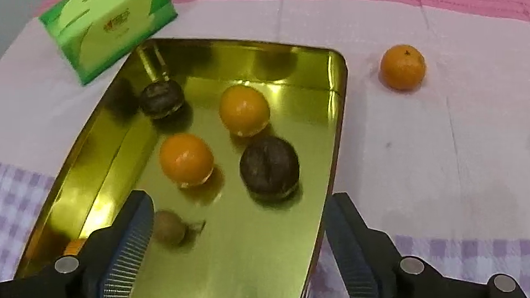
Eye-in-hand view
After turning the image a quarter turn counterclockwise, would the small orange located at column 403, row 67 sit below or above the dark brown fruit located at column 268, row 164?
Above.
Looking from the camera, where would a wedge on the small orange located at column 403, row 67 stop it from drifting sideways into the dark brown fruit located at column 268, row 164, left or right?
Left.
